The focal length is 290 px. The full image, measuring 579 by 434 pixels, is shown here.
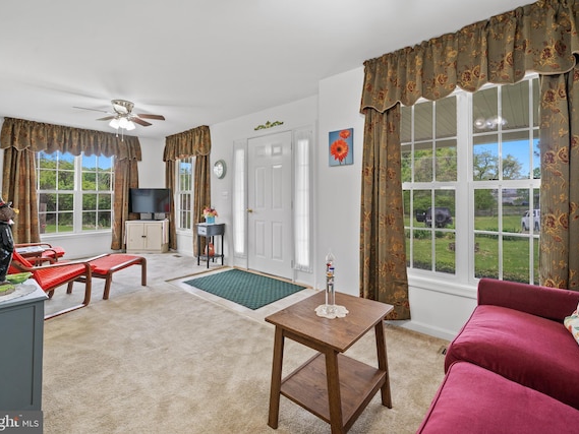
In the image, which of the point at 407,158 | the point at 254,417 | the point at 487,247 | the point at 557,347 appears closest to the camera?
the point at 557,347

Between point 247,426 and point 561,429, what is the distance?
51.0 inches

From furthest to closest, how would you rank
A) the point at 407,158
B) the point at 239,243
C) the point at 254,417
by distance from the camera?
the point at 239,243 → the point at 407,158 → the point at 254,417

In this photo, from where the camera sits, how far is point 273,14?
2090 mm

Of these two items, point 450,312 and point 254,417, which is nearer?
point 254,417

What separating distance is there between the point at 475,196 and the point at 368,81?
1429mm

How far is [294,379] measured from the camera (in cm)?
158

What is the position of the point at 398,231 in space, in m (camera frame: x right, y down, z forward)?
(0.97, 0.13, 2.51)

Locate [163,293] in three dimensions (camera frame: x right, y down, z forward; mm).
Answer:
(-1549, 940, 3570)

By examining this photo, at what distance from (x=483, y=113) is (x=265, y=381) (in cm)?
265

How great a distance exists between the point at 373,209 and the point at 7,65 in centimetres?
388

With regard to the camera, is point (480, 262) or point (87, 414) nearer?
point (87, 414)

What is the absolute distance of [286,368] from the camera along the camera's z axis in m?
1.99

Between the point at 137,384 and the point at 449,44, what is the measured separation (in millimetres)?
3349

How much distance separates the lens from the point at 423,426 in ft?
2.98

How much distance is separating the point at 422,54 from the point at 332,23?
84 cm

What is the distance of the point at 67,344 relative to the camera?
234 centimetres

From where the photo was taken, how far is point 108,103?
13.0 feet

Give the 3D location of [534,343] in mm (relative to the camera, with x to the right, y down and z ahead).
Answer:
(1114, 573, 1262)

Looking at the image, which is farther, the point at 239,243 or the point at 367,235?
the point at 239,243

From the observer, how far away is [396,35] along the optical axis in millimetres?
2323

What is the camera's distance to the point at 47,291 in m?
2.83

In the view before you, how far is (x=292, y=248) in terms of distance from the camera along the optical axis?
4028 millimetres
